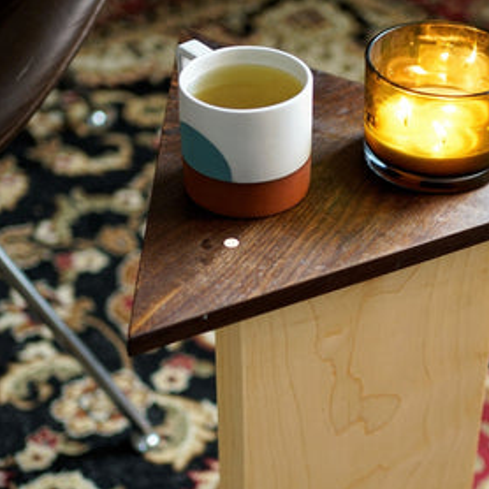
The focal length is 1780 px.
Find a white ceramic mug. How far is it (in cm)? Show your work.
Location: (245, 127)
Opposite edges: (231, 46), (259, 215)
Size in pixels = √((259 − 231)² + (215 − 46)²) = 171 px
Actual size ≈ 10.3 cm
Distance = focal length × actual size / size in pixels = 1780 × 10.3 / 171 = 107.2 cm
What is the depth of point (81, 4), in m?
1.266
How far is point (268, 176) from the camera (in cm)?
106.2
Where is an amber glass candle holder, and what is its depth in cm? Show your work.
Location: (438, 104)
Opposite edges: (419, 190), (456, 23)
Size in pixels = √((456 − 419)² + (190 − 23)²) = 171 px
Actual size ≈ 10.5 cm
Distance = focal length × actual size / size in pixels = 1780 × 10.5 / 171 = 109.3 cm
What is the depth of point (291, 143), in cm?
105.7
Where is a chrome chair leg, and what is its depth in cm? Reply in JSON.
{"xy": [50, 317], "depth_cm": 137.9}
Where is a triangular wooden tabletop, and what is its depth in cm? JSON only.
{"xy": [335, 224], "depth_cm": 108.2}
